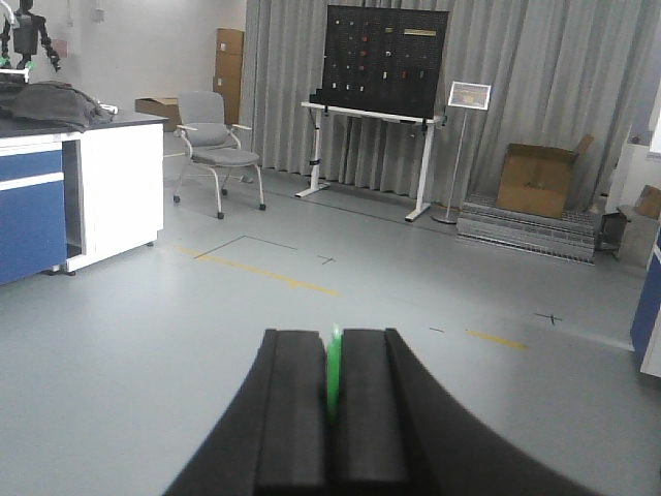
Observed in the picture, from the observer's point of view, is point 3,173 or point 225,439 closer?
point 225,439

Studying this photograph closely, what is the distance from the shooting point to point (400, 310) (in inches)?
100.59

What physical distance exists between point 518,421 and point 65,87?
2.424 metres

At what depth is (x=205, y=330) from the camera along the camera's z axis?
7.160 feet

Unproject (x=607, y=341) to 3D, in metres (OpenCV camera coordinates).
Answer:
(1.332, 0.521, 2.470)

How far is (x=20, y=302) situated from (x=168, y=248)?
897 millimetres

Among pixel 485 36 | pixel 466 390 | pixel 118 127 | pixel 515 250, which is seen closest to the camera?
pixel 466 390

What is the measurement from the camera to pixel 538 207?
152.76 inches

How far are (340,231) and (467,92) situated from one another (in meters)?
1.501

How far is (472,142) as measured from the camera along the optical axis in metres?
4.453

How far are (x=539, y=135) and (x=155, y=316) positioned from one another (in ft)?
11.429

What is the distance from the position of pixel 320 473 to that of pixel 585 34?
15.231 ft

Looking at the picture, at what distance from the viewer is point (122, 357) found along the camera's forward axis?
6.383ft

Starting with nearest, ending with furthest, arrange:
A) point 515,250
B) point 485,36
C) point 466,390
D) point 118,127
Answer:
point 466,390 < point 118,127 < point 515,250 < point 485,36

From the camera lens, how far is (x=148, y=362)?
75.69 inches

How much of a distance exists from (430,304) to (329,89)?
7.361 ft

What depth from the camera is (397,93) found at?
3.974 metres

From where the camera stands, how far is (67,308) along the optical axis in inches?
89.20

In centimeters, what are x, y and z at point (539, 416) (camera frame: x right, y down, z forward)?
(74.6, 65.7, 183.5)

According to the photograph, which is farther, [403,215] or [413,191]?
[413,191]

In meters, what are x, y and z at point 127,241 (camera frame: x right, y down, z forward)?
(-1.135, 0.046, 2.865)

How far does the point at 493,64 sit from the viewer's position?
4.257 meters

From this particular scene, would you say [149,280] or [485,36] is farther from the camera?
[485,36]
